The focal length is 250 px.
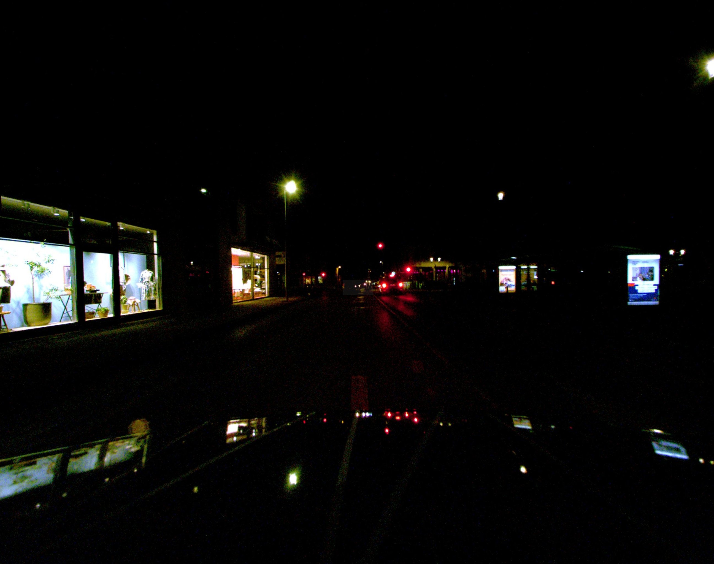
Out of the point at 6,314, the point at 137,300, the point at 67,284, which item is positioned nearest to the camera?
the point at 6,314

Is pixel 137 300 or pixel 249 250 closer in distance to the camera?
pixel 137 300

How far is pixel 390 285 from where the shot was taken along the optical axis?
77.7ft

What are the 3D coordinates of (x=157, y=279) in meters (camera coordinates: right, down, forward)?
(-8.13, -0.19, 10.15)

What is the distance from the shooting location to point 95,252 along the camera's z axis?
7771 mm

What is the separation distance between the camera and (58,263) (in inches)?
298

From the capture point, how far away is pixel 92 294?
317 inches

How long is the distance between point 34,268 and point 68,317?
72.0 inches

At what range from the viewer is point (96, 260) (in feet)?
28.2

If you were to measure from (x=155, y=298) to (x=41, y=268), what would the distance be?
10.8 feet

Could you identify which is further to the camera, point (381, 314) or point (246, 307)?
point (246, 307)

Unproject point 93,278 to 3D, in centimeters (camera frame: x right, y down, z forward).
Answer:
(-900, -22, 852)

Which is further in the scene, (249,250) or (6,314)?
(249,250)

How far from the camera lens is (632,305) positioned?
933cm

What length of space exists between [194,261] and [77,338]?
316 inches

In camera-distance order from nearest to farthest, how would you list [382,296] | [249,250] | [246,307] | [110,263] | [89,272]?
[89,272], [110,263], [246,307], [249,250], [382,296]

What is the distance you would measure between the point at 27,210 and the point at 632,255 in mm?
20251

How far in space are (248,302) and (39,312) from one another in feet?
36.1

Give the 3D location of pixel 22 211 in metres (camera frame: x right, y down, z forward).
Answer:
(-8.52, -1.87, 6.35)

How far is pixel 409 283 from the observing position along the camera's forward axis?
1611 inches

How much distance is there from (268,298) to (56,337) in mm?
14520

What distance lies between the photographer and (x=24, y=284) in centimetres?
681

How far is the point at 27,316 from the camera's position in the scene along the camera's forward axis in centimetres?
651
